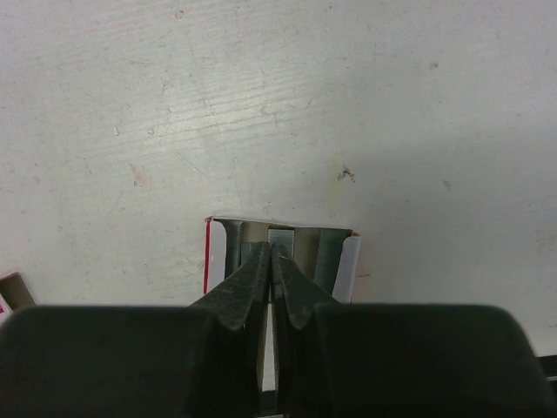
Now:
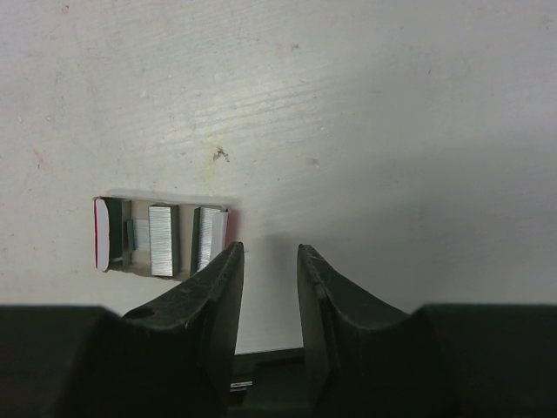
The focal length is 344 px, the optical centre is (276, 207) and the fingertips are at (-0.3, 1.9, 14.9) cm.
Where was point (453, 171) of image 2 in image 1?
out of view
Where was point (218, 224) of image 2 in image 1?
[351, 249]
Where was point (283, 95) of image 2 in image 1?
[418, 114]
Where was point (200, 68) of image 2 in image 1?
[329, 83]
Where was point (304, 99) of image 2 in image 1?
[440, 120]
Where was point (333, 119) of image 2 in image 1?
[470, 141]
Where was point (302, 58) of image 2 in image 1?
[441, 78]
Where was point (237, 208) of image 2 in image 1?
[360, 231]
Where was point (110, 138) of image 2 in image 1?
[222, 153]
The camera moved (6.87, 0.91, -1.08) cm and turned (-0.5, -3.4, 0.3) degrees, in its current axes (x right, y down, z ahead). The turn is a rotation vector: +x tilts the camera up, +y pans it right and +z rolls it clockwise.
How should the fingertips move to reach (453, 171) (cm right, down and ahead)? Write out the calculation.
Match in image 1: out of view, so can't triangulate
Depth by eye: about 15.2 cm
Right of the camera = (x - centre x) * depth / focal length = (453 - 276) * 15.2 / 344 = 7.8 cm
Down from the camera = (y - centre y) * depth / focal length = (171 - 207) * 15.2 / 344 = -1.6 cm
From the fingertips = (right, down, depth) - fingertips = (7.8, -1.6, 15.2) - (-0.3, 1.9, 14.9) = (8.1, -3.5, 0.3) cm
Would the fingertips close on that exact spot? no
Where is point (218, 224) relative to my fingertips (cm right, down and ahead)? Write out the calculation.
Match in image 1: (351, 249)
Lens distortion: small
Without the rotation = (351, 249) rotated by (0.5, 3.4, -0.3) degrees = (373, 246)
Shift in x = 373 - 218 = 155 px
Pixels from centre = 373 - 276 = 97 px
Depth = (focal length * move right - pixels from centre * move ahead) / shift = (344 * 6.87 - 97 * (-1.08)) / 155 = (2363.28 - (-104.76)) / 155 = 2468.04 / 155 = 15.9 cm
Right of the camera = (x - centre x) * depth / focal length = (218 - 276) * 15.9 / 344 = -2.7 cm
Down from the camera = (y - centre y) * depth / focal length = (224 - 207) * 15.9 / 344 = 0.8 cm
From the fingertips = (right, down, depth) - fingertips = (-2.7, 0.8, 15.9) - (-0.3, 1.9, 14.9) = (-2.4, -1.1, 1.0) cm
Would the fingertips close on that exact spot? maybe
